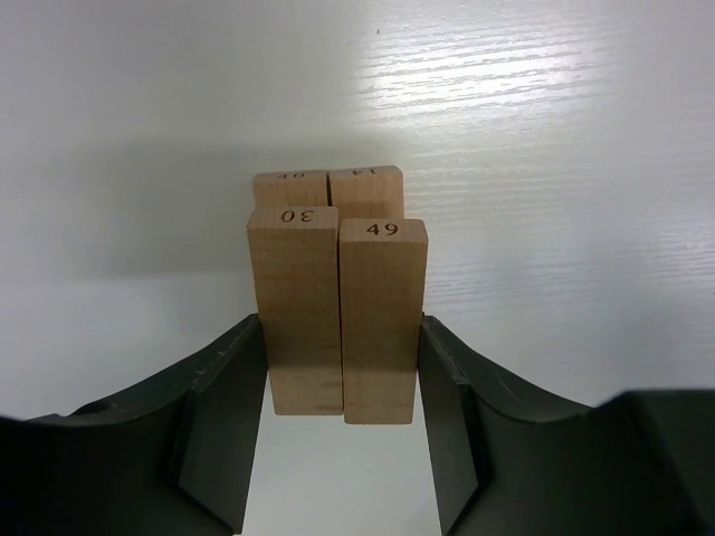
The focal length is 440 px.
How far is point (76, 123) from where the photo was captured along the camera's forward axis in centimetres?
14.4

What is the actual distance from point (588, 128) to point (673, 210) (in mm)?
53

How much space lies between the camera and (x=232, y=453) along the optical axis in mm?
104

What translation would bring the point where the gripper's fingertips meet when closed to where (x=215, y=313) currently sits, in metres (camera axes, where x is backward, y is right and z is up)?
(-0.027, -0.053, 0.000)

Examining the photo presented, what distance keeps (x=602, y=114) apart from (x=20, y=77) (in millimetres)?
195

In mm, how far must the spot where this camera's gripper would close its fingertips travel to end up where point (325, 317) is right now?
16

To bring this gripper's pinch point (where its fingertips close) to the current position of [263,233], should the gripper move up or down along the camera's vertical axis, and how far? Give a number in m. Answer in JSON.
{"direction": "up", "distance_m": 0.028}

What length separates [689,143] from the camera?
0.532 ft

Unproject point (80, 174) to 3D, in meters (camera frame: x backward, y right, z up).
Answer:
(-0.151, -0.097, 0.033)

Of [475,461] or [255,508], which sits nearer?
[475,461]

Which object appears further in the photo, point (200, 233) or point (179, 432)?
point (200, 233)

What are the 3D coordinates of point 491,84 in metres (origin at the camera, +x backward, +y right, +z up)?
(-0.149, 0.044, 0.063)

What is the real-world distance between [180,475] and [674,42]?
192mm

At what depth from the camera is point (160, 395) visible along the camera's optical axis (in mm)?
80

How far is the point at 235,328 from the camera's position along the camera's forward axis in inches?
5.04

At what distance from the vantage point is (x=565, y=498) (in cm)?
4.8

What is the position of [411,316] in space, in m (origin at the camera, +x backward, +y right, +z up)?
(-0.132, 0.015, -0.014)

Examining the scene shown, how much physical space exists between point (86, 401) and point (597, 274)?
0.742 feet

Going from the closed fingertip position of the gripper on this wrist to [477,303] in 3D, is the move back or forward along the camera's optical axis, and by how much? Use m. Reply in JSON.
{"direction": "forward", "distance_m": 0.035}

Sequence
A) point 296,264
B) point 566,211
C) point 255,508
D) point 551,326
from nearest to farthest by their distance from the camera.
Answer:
point 296,264 < point 566,211 < point 551,326 < point 255,508

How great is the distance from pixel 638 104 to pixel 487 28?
0.063 meters

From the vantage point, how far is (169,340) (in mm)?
180

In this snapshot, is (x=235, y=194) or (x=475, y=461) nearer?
(x=475, y=461)

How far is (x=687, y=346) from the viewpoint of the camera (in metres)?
0.202

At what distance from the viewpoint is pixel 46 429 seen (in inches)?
1.73

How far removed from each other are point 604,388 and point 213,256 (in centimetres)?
18.9

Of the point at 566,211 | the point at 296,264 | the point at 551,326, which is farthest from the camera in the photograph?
the point at 551,326
